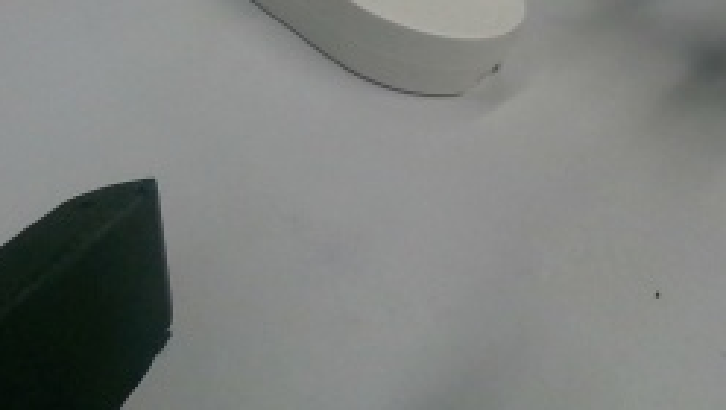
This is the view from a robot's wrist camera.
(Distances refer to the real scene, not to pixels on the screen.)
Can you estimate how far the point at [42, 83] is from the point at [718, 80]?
333 millimetres.
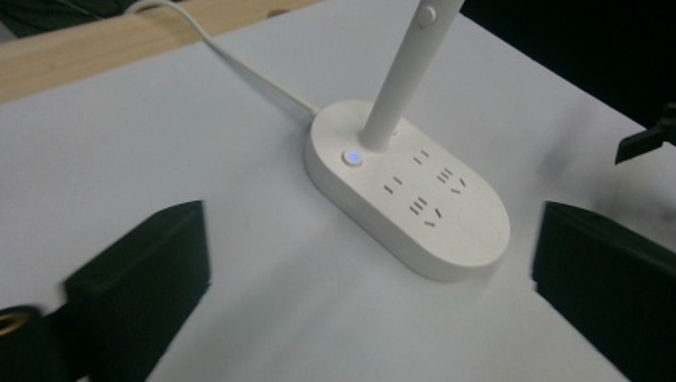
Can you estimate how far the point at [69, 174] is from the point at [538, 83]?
530 millimetres.
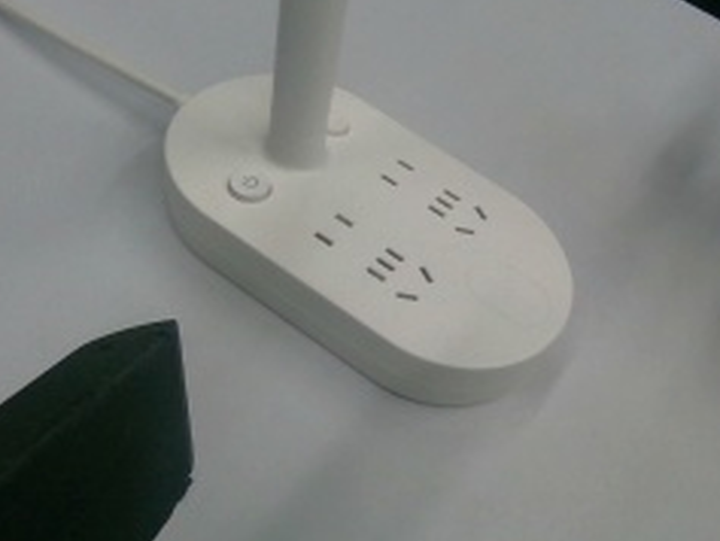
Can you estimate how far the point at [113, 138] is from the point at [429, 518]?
211 millimetres.
